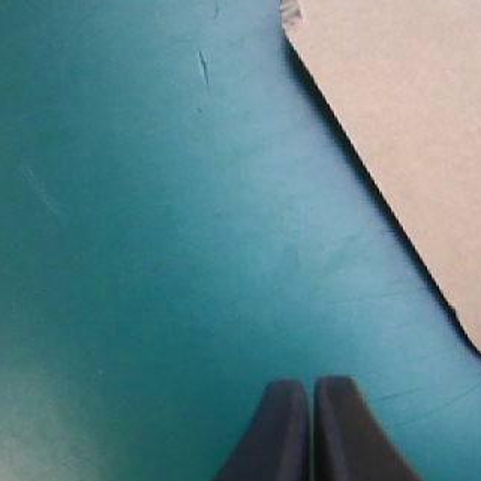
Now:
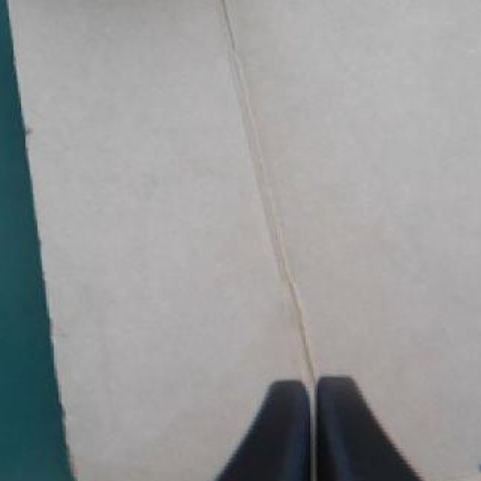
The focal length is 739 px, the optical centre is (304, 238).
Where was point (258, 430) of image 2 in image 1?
on the gripper
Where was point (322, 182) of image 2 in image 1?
out of view
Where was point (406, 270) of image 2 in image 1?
out of view
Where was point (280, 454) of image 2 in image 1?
on the gripper
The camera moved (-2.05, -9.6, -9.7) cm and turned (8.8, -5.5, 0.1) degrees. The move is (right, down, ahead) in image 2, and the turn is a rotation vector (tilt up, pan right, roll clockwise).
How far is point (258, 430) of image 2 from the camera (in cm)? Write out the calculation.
Match in image 1: it moves with the camera, so can't triangulate
Depth by eye ≈ 9.7 cm
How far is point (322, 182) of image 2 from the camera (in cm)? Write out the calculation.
Match in image 1: out of view, so can't triangulate
Depth by eye ≈ 33.0 cm
